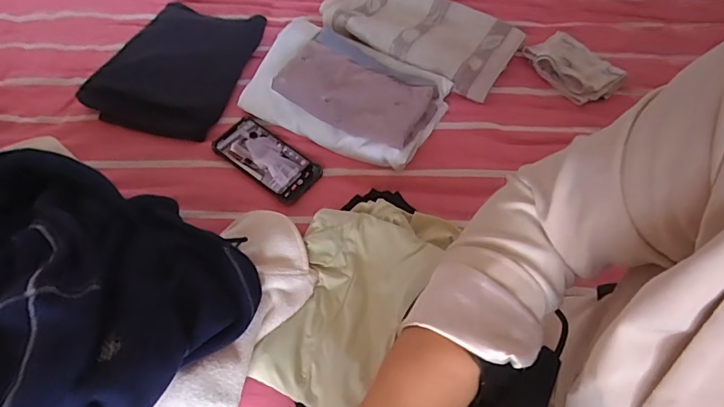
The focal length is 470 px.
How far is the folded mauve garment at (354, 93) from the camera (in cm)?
70.0
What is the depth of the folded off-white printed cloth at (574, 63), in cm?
74.7
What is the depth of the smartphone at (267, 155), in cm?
69.5
